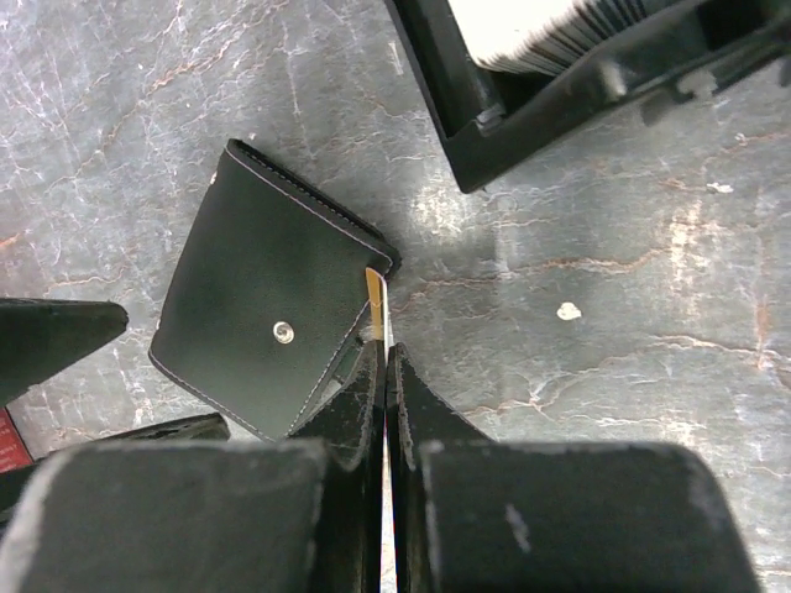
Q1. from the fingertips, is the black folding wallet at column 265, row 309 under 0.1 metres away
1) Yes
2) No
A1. 1)

